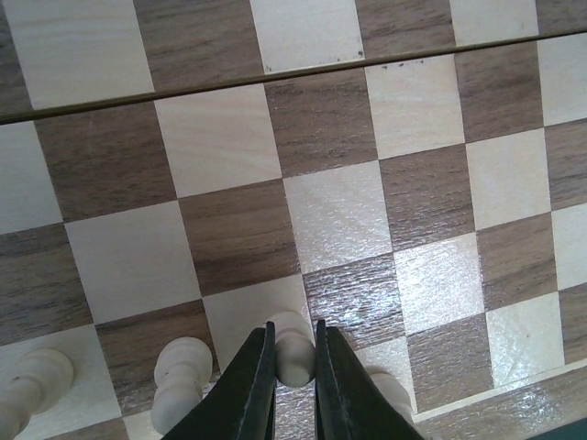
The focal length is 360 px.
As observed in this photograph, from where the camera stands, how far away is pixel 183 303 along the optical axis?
10.5 cm

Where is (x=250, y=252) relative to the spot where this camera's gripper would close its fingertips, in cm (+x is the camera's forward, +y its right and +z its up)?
(1.1, -1.4, 2.4)

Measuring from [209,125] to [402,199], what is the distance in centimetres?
6.3

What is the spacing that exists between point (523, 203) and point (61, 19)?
0.149 meters

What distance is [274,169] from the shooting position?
0.346 feet

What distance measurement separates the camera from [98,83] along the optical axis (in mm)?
95

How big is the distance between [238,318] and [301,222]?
0.035 meters

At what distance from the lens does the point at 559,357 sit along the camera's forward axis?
0.438 feet

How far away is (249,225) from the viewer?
0.348 ft

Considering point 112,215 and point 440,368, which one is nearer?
point 112,215

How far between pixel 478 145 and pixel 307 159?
0.188 ft

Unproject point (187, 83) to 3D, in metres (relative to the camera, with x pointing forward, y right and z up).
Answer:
(0.099, -0.030, 0.038)

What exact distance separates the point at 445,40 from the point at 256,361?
0.108 metres

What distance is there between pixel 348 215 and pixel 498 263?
5.8 centimetres

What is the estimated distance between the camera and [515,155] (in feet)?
0.394

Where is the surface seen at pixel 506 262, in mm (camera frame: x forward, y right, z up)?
(124, 74, -14)

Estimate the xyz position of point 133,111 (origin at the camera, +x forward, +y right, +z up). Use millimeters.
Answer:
(97, -44, 30)

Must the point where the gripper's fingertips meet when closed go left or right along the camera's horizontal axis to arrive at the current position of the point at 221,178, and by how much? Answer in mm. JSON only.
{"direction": "left", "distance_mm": 22}

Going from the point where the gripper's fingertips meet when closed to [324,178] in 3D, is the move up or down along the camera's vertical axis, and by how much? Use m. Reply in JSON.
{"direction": "up", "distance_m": 0.046}

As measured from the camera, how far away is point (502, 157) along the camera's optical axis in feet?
0.391

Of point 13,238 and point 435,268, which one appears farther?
point 435,268

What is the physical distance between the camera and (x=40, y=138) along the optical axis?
0.093 m

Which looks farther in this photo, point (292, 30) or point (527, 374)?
point (527, 374)

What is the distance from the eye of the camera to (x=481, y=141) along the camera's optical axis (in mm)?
117

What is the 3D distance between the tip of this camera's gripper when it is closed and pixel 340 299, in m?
0.025
